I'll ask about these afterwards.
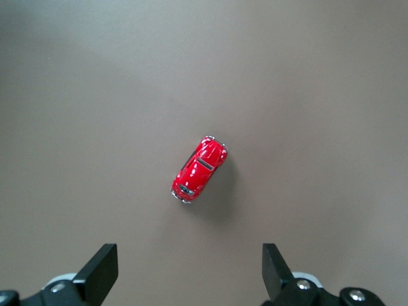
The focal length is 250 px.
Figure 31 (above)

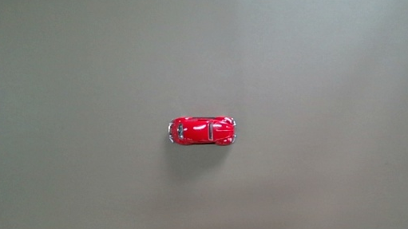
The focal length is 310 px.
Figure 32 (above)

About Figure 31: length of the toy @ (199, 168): 10.8 cm
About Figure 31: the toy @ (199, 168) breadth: 4.3 cm
